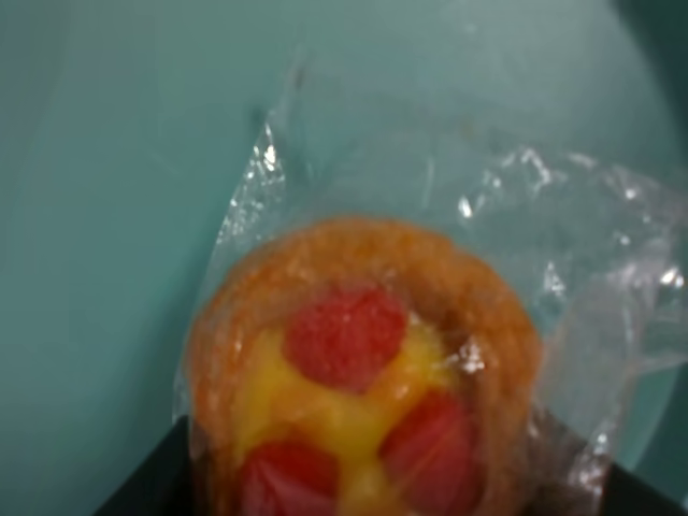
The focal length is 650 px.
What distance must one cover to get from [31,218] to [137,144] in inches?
1.06

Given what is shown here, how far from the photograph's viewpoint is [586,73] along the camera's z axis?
14.7cm

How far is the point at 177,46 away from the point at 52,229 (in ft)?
0.153

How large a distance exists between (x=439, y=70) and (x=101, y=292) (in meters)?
0.087

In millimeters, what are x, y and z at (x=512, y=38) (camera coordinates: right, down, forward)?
(37, -48, 145)

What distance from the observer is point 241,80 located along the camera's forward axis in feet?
0.461

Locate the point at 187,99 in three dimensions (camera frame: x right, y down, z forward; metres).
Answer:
(-0.033, -0.033, 0.140)

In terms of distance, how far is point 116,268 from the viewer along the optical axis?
14.0 cm

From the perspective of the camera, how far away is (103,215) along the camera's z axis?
0.457ft

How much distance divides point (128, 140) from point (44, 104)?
0.019m

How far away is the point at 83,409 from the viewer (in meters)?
0.140

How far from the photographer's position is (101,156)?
139 mm

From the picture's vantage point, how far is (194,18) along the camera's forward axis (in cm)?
13.9

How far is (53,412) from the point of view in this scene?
0.457 ft
